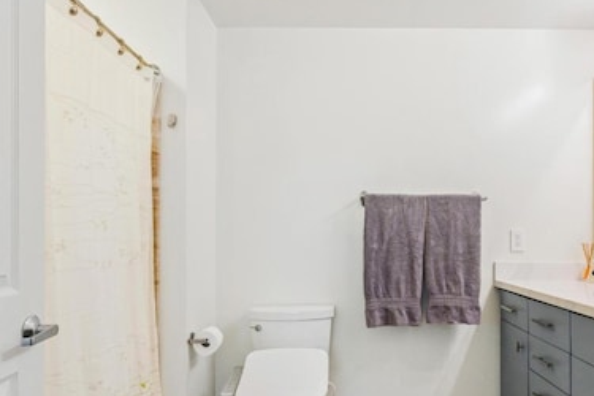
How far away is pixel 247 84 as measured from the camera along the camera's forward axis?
2.39 meters

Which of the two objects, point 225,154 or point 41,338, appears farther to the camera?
point 225,154

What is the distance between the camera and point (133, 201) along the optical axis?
170 centimetres

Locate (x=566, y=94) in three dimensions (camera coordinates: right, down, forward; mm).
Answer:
(1452, -555, 2160)

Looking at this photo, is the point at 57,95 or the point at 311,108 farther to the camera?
the point at 311,108

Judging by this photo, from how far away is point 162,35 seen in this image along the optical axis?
2059 millimetres

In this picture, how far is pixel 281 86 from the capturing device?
7.77 feet

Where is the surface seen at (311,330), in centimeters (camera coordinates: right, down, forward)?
(8, 66, 205)

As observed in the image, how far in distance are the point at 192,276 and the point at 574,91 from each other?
7.16 ft

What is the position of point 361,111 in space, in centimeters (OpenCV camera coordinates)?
(36, -45, 230)

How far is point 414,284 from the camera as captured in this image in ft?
6.69

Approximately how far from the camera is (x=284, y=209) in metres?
2.30

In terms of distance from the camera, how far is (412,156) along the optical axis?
2.25 metres

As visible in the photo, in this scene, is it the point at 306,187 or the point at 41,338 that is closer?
the point at 41,338

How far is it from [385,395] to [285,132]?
150 centimetres

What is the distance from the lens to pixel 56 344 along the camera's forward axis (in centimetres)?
126

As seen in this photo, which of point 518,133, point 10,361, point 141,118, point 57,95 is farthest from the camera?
point 518,133

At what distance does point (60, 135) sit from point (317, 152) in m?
1.24

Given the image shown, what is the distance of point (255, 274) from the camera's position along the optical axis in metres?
2.28

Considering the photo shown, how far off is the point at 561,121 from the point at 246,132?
1690 millimetres

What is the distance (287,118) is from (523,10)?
1.30 m

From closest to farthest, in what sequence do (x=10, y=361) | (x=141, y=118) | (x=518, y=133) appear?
1. (x=10, y=361)
2. (x=141, y=118)
3. (x=518, y=133)

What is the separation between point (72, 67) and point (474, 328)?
2.05 metres
